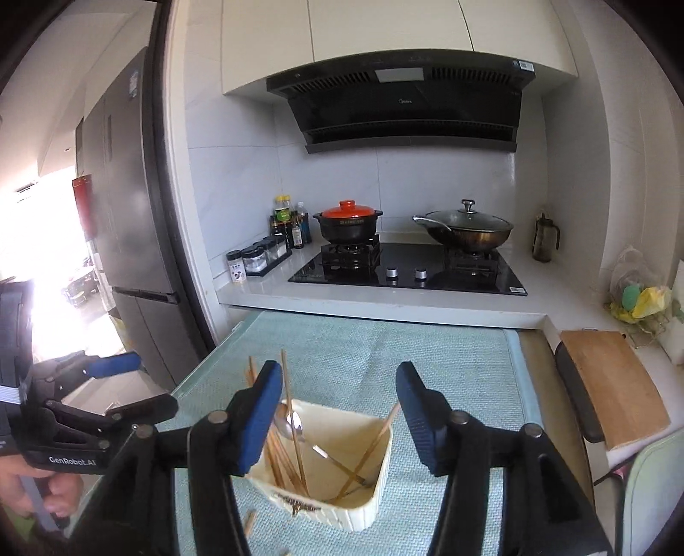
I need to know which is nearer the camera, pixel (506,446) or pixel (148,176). pixel (506,446)
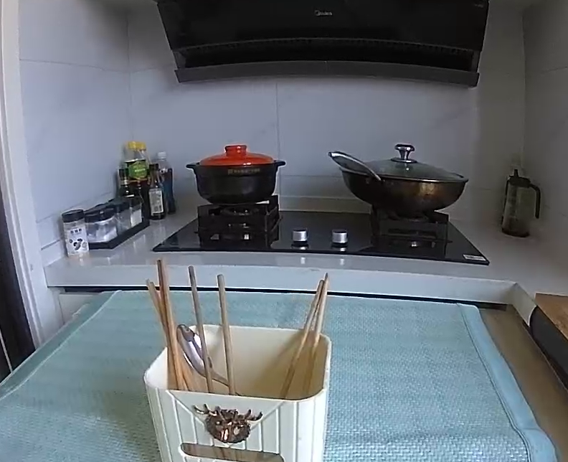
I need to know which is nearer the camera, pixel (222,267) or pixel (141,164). pixel (222,267)
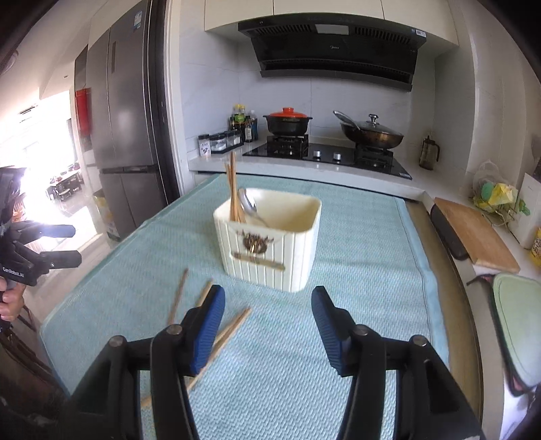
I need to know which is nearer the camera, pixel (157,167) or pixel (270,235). pixel (270,235)
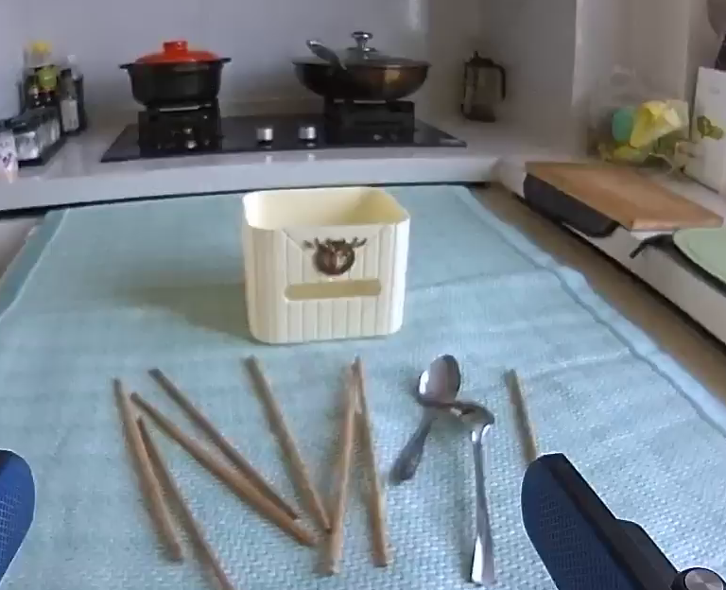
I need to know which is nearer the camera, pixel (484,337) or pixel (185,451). pixel (185,451)
